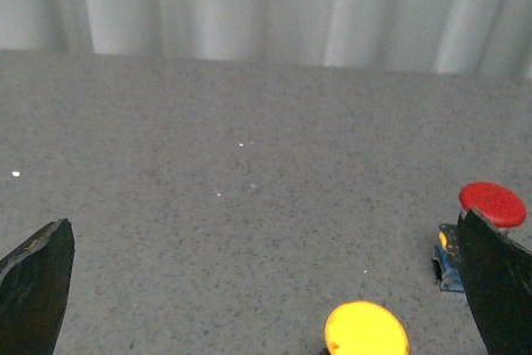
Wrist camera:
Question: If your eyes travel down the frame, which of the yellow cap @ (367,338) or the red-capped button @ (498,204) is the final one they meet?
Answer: The yellow cap

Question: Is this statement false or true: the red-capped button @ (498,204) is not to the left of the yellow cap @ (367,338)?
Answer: True

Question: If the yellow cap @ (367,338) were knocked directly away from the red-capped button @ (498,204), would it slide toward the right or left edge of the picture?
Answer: Left

